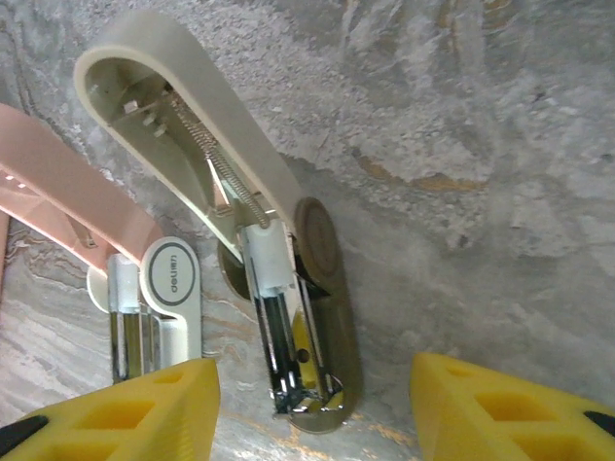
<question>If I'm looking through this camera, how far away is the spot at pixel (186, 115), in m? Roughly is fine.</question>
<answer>approx. 0.08 metres</answer>
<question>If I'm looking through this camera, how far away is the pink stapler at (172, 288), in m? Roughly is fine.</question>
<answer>approx. 0.13 metres</answer>
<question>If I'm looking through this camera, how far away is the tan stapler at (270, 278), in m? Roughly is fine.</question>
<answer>approx. 0.10 metres</answer>
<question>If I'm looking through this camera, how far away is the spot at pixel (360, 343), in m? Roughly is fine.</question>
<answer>approx. 0.11 metres</answer>
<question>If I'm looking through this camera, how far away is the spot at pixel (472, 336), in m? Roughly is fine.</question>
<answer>approx. 0.10 metres</answer>
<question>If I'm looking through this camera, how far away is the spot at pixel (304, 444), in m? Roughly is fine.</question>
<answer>approx. 0.12 metres</answer>
